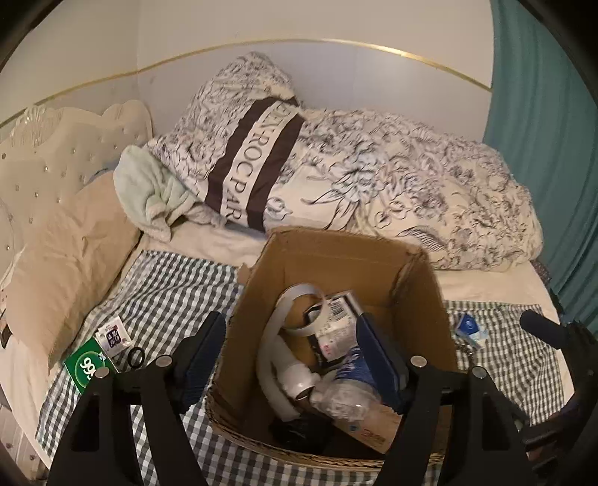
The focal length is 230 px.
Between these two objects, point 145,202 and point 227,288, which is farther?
point 145,202

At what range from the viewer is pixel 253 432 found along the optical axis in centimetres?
23.4

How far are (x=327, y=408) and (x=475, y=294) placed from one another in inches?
17.53

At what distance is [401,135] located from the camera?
20.52 inches

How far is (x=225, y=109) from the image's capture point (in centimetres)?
47.9

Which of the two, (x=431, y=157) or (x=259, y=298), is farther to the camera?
(x=431, y=157)

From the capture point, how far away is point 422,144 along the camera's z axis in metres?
0.527

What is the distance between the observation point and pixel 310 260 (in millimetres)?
348

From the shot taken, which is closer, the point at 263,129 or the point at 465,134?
the point at 263,129

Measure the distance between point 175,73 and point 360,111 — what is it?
1.124 meters

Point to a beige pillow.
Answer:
(67, 246)

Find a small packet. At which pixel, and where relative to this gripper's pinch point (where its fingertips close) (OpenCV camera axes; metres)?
[111, 334], offset (-0.322, 0.107, 0.177)

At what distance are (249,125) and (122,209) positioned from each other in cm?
37.3

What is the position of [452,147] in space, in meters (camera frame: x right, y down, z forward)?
(0.510, -0.341, 0.531)

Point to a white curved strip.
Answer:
(269,347)

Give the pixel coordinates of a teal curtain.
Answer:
(541, 131)

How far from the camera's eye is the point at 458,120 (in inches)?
29.72

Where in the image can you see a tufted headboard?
[56,149]

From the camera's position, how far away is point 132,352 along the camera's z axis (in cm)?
30.2

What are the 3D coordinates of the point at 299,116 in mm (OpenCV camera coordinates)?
(24, -347, 495)

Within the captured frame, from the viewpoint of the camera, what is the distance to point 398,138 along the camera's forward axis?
50.3cm

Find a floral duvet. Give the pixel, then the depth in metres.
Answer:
(411,186), 0.424 metres

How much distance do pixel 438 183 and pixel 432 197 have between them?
8.1 cm
